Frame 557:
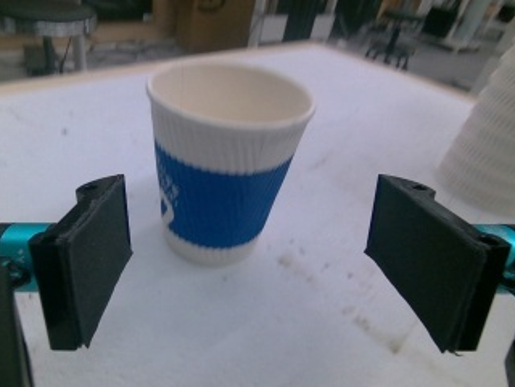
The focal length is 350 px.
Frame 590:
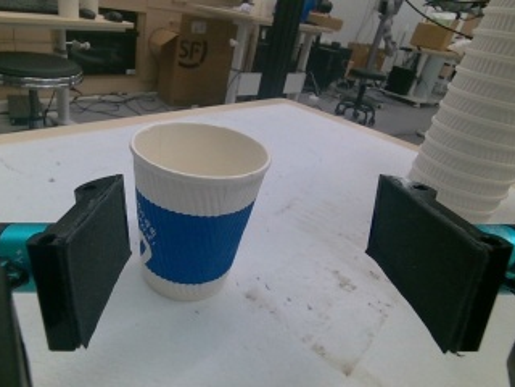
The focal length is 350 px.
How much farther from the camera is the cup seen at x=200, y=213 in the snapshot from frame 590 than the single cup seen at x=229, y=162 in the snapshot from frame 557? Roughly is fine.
0.03 m.
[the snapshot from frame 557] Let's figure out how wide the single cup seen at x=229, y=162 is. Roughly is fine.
~0.07 m.
